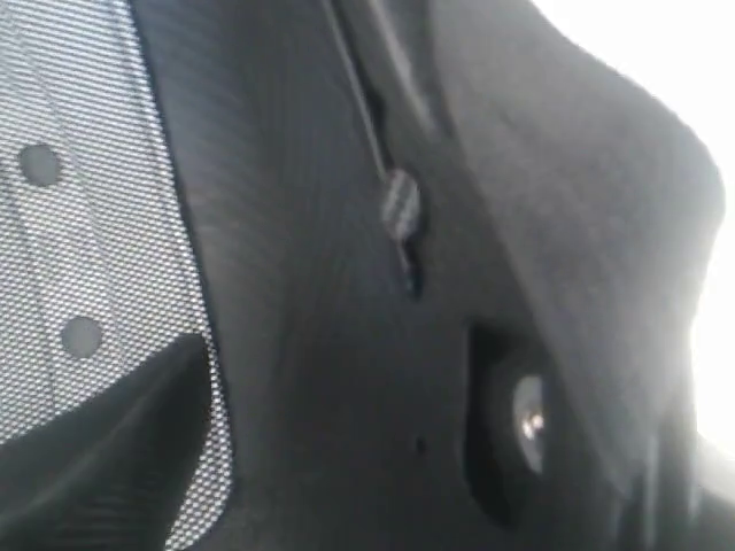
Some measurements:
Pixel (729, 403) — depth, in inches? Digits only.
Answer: 7.7
